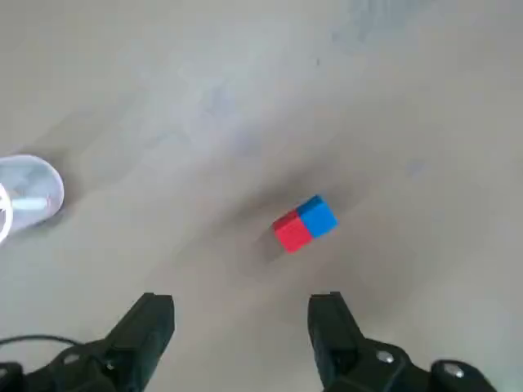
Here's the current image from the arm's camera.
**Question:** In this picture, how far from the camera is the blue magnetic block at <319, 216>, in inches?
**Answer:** It's 14.8 in away.

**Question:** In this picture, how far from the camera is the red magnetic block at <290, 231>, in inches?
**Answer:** It's 14.7 in away.

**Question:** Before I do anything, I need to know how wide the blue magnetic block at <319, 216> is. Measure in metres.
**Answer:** 0.036 m wide.

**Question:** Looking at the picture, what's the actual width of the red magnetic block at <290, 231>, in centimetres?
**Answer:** My estimate is 3.4 cm.

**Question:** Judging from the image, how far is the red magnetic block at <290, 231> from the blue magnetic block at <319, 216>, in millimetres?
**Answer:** Somewhere around 39 mm.

